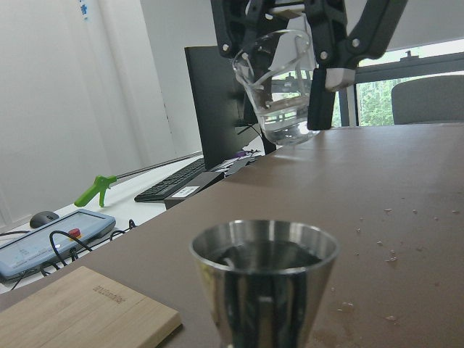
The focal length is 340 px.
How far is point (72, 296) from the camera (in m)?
0.470
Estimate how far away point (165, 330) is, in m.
0.383
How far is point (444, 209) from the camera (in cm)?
54.3
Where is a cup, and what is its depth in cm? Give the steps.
Pixel: (272, 67)
Edges: (268, 34), (287, 144)
Size in the image = sqrt((287 - 268)**2 + (144 - 34)**2) = 112 px
Actual size ~ 6.9 cm
Distance = focal length * actual size / size in the image = 340 * 6.9 / 112 = 20.9 cm
